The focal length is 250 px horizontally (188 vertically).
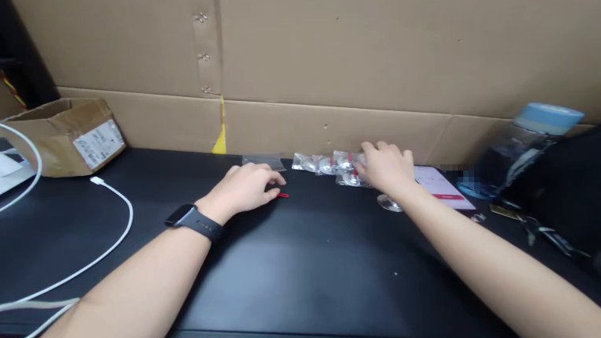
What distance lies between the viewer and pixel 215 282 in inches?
12.46

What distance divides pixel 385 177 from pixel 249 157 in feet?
0.932

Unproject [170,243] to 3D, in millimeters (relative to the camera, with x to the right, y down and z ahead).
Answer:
(-142, 106, 275)

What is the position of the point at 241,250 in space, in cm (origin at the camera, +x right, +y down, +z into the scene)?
(-8.4, 14.7, 36.0)

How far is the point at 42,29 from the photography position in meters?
0.341

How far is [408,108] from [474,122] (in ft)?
0.511

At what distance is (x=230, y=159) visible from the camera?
1.938ft

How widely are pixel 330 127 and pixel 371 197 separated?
20.5 centimetres

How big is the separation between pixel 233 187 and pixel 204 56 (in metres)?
0.299

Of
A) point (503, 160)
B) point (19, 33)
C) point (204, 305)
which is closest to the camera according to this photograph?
point (204, 305)

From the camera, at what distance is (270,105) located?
1.571ft

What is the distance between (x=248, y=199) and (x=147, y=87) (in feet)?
1.132

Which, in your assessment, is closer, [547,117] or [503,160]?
[547,117]

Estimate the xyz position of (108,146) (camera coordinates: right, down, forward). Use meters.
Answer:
(-0.384, -0.058, 0.466)

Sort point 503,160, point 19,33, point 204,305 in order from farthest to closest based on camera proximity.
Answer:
point 503,160 > point 19,33 > point 204,305

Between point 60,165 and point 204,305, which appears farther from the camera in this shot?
point 60,165

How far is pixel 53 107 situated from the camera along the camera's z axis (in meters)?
0.406

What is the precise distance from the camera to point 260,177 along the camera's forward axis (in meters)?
0.374

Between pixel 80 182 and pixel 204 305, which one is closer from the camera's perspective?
pixel 204 305

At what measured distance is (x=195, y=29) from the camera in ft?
1.145

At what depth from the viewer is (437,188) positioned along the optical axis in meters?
0.541

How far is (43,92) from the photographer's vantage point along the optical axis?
1.340 ft

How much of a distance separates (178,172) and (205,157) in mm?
87
